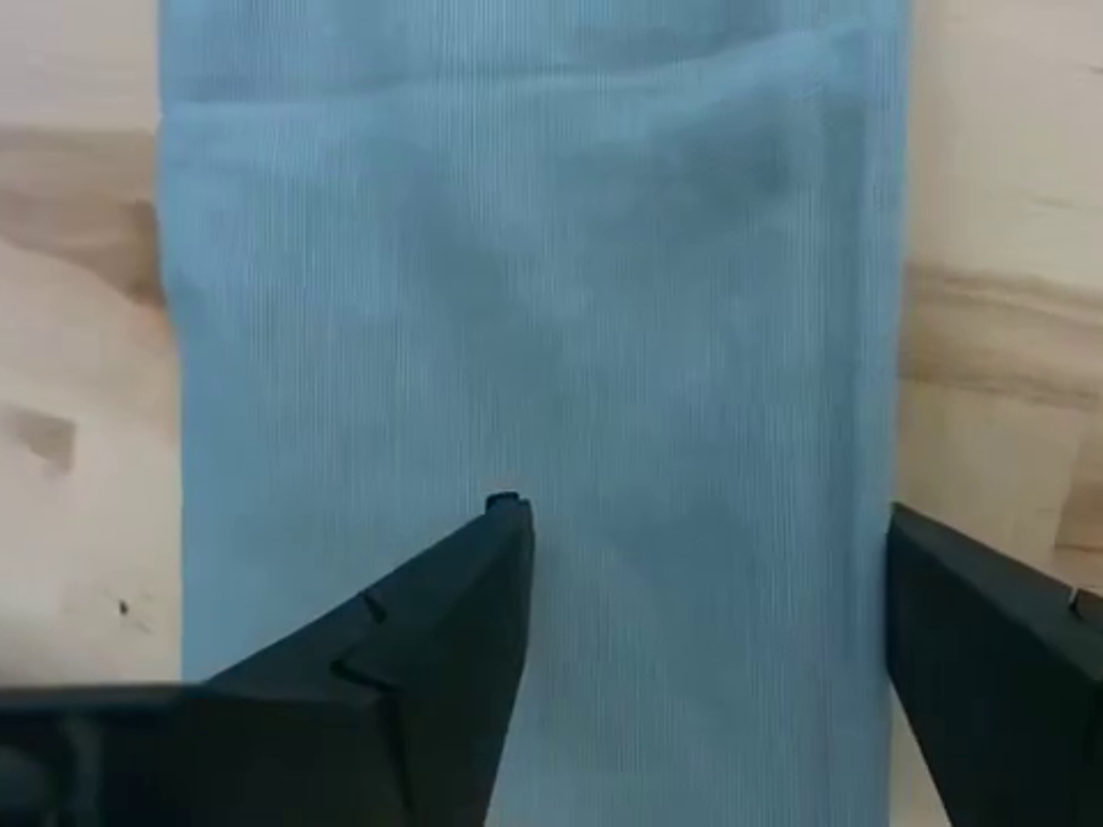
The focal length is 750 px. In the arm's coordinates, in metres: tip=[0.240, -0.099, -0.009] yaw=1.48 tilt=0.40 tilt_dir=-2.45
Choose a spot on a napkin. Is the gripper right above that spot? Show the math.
Napkin: at (538, 276)
Going straight down, the gripper lands at: (723, 536)
Gap right in the image ≈ -0.030 m
Gap up in the image ≈ 0.038 m
Image right, in the arm's axes = (cos(yaw), sin(yaw)) = (cos(1.48), sin(1.48)) = (0.091, 0.996)
Image up, in the arm's axes = (-sin(yaw), cos(yaw)) = (-0.996, 0.091)
Move = gap right * image right + gap up * image up = -0.030 * (0.091, 0.996) + 0.038 * (-0.996, 0.091) = (-0.041, -0.026) m
New position = tip + move = (0.240, -0.099) + (-0.041, -0.026) = (0.199, -0.125) m
Length of the move = sqrt((-0.041)^2 + (-0.026)^2) = 0.049 m
Lined up (within 0.02 m)? 0.049 >= 0.02, so no
